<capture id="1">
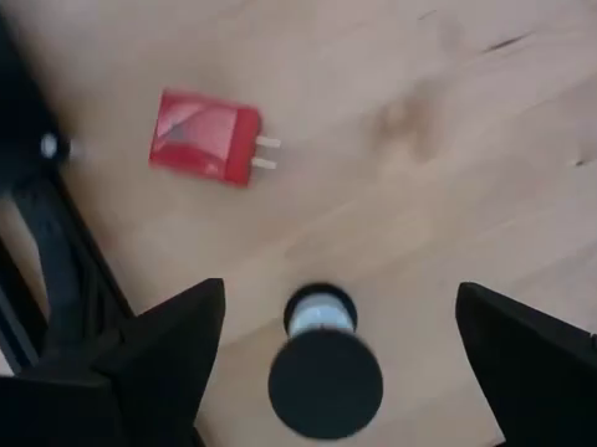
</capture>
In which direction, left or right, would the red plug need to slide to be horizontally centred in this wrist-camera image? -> right
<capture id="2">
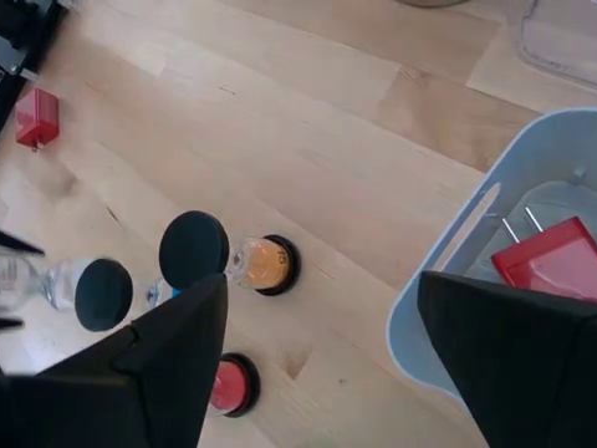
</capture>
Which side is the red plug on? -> left
